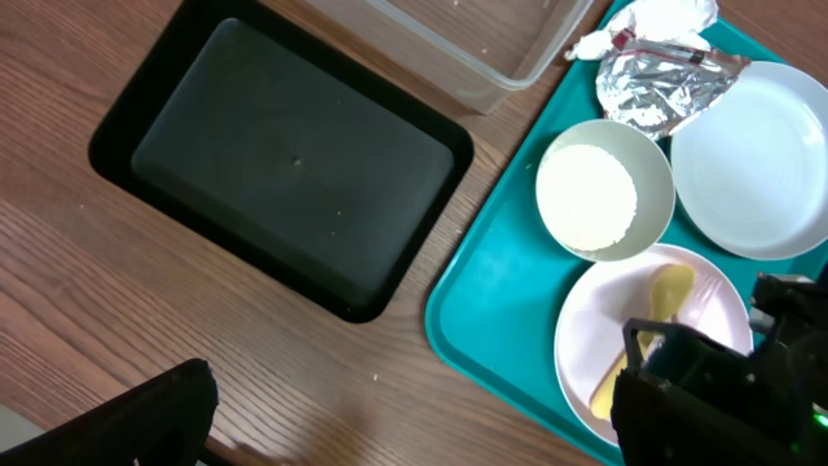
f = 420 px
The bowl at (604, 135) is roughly 4 inches across.
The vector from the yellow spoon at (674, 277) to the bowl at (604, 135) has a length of 6 inches.
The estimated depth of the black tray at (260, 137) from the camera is 15 inches.
